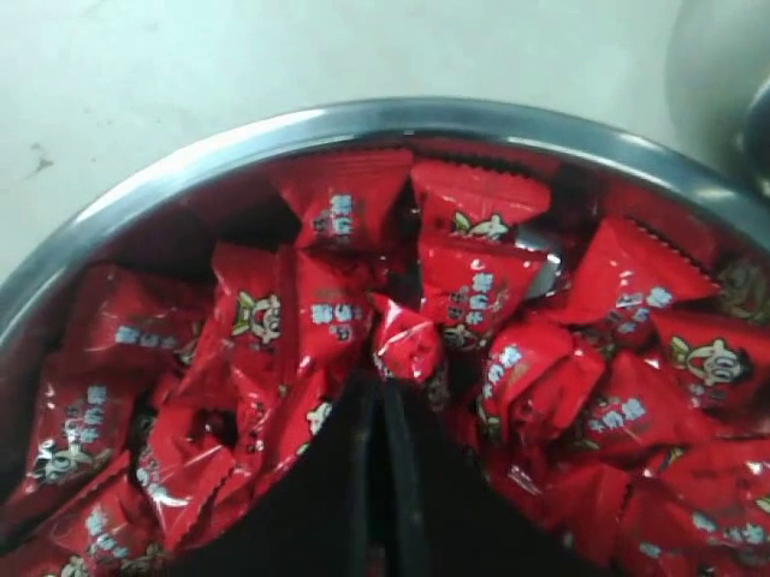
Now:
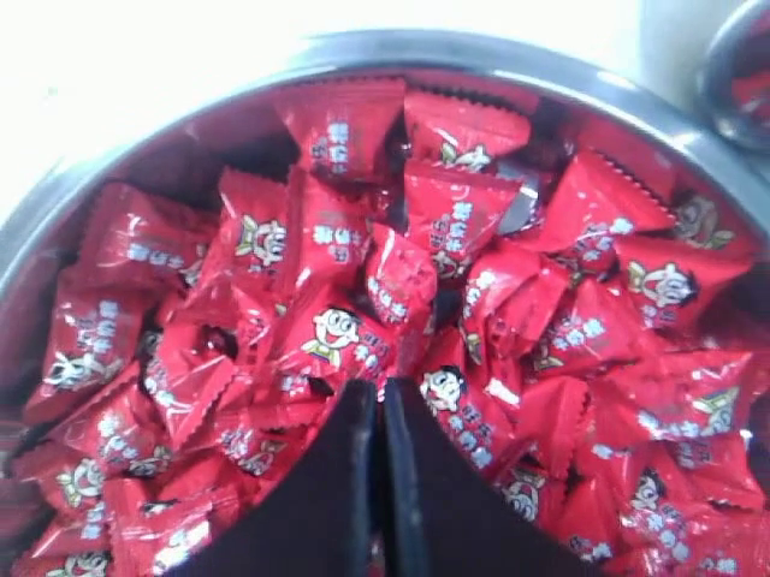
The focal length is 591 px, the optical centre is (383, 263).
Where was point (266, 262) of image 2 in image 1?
[266, 340]
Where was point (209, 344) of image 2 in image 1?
[207, 427]
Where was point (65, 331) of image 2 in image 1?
[49, 421]
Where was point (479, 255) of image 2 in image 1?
[502, 328]
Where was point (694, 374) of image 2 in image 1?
[754, 467]
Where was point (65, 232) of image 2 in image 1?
[47, 317]
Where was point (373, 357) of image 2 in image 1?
hidden
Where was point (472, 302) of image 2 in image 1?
[494, 381]
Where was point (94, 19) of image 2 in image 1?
[87, 87]
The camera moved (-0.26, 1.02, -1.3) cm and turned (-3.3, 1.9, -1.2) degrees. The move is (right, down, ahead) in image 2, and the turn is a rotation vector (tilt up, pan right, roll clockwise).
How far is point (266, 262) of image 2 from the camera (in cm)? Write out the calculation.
In image 1: (266, 340)
Lens distortion: small
With the camera's turn undone = (266, 340) rotated by (3.3, -1.9, 1.2) degrees = (245, 303)
Disparity in y = 303 - 262 = 41 px
Pixels from centre = 303 - 263 = 40 px
Depth = (focal length * move down - pixels from centre * move ahead) / disparity = (591 * 1.02 - 40 * (-1.3)) / 41 = (602.82 - (-52)) / 41 = 654.82 / 41 = 16.0 cm
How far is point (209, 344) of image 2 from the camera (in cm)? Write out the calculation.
In image 1: (207, 427)
Lens distortion: small
With the camera's turn undone = (207, 427) rotated by (3.3, -1.9, 1.2) degrees = (185, 389)
Disparity in y = 389 - 344 = 45 px
Pixels from centre = 389 - 263 = 126 px
Depth = (focal length * move down - pixels from centre * move ahead) / disparity = (591 * 1.02 - 126 * (-1.3)) / 45 = (602.82 - (-163.8)) / 45 = 766.62 / 45 = 17.0 cm
